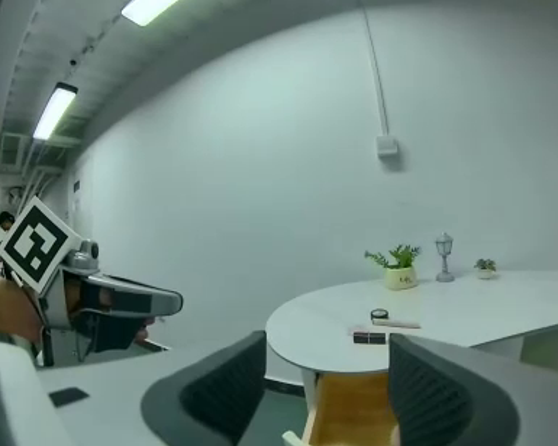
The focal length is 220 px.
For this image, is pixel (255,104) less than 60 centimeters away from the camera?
No.
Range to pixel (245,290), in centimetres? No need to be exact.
~126 centimeters.
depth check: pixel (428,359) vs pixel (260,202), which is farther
Pixel (260,202).
